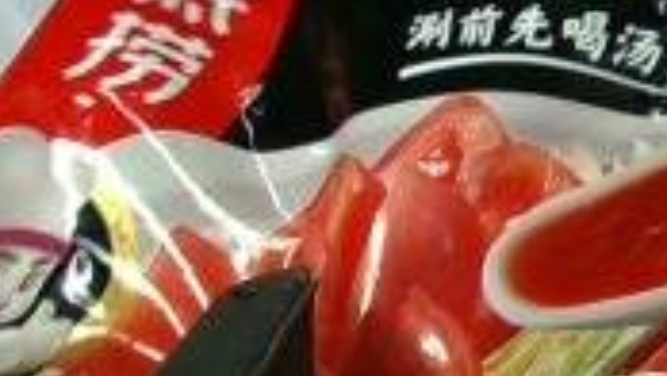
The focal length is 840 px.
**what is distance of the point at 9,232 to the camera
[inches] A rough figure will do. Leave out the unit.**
5

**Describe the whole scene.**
A shiny, wrinkled food package fills most of the view, with pictures of cut tomatoes, a white spoon holding red liquid and part of a cartoon figure in a white hat at the left. White Chinese characters stand out on red and black areas at the top. A dark, blunt-ended shape, likely a gripper finger, pokes up from the bottom edge in front of the package.

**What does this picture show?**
It shows a close-up of a glossy food package printed with red tomatoes, a white spoon of red soup and Chinese writing.

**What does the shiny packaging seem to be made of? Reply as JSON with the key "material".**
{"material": "plastic"}

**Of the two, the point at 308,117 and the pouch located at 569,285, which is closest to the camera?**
pouch located at 569,285

